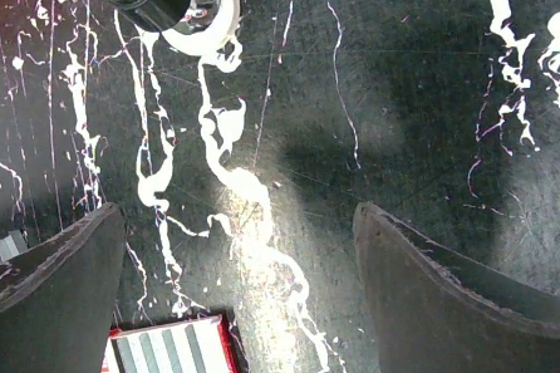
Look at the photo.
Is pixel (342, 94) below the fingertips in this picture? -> No
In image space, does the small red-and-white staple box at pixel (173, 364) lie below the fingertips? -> Yes
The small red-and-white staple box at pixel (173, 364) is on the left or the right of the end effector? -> Left
